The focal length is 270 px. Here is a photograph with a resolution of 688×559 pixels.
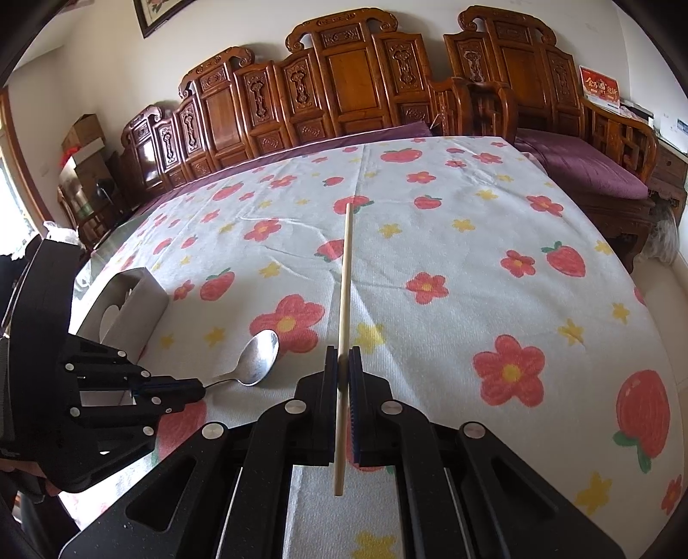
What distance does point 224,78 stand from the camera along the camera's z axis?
94.6 centimetres

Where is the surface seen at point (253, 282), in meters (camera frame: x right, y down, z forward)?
(-0.096, -0.008, 0.276)

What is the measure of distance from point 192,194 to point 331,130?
73.2 cm

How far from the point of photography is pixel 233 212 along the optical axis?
1.416 feet

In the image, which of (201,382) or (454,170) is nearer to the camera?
(201,382)

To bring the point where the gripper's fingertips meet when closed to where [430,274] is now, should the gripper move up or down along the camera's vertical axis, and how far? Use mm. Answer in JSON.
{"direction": "up", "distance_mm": 50}

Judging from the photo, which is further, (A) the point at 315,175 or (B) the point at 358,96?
(B) the point at 358,96

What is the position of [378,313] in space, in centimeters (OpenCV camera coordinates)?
(2.8, 1.8, 20.9)

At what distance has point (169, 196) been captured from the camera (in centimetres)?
125.0

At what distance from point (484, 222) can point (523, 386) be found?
188mm

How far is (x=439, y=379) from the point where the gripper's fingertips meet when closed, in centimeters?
7.3

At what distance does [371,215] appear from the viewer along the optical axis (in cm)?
31.1

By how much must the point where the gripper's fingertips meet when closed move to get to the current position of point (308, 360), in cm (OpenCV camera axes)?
(-2.6, 1.6, 6.4)

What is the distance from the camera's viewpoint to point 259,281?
0.899ft

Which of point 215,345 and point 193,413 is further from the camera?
point 215,345

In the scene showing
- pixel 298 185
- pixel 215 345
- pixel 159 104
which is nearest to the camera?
pixel 215 345

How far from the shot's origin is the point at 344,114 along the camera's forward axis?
1.007m

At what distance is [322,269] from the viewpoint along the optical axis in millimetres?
262

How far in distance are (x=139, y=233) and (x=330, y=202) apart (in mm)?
602

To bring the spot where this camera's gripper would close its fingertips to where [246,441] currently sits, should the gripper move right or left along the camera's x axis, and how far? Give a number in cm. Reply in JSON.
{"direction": "left", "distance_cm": 3.1}

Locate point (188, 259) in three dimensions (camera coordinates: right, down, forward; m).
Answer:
(-0.239, -0.048, 0.360)

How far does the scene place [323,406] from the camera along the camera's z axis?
0.267 feet

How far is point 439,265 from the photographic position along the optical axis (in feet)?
0.751

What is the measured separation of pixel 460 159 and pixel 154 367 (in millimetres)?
533

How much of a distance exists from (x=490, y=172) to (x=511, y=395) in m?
0.341

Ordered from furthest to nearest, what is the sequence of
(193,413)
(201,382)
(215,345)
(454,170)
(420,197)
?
1. (454,170)
2. (420,197)
3. (215,345)
4. (201,382)
5. (193,413)

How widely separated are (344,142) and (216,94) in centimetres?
82.1
